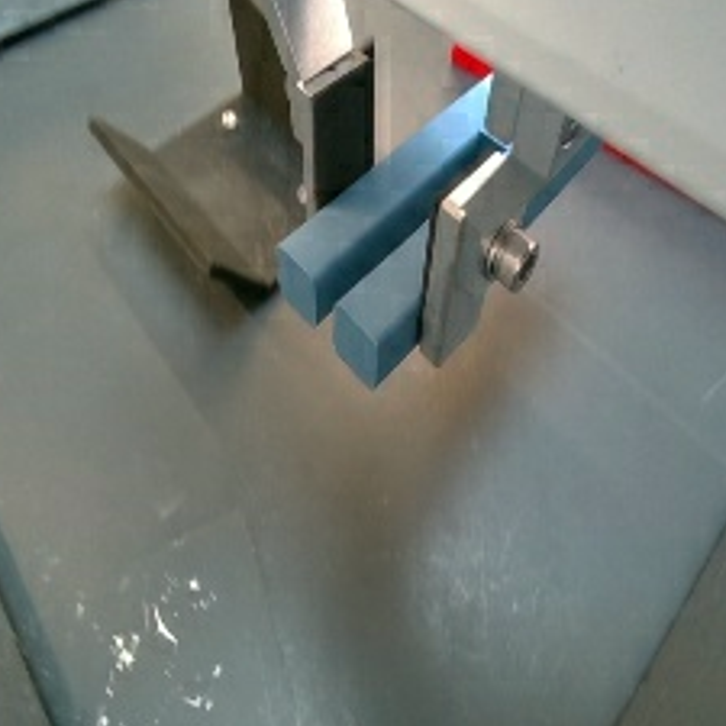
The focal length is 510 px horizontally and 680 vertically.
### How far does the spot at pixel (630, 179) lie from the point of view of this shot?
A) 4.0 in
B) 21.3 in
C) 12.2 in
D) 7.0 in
C) 12.2 in

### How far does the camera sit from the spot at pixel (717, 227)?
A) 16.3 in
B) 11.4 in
B) 11.4 in

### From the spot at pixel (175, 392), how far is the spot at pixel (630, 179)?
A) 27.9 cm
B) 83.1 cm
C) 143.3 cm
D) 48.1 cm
A) 27.9 cm

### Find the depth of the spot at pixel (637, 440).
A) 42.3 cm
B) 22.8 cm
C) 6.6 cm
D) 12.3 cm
B) 22.8 cm

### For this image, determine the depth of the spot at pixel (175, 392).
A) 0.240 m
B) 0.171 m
A) 0.240 m

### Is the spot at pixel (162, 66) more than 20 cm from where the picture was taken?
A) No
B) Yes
B) Yes

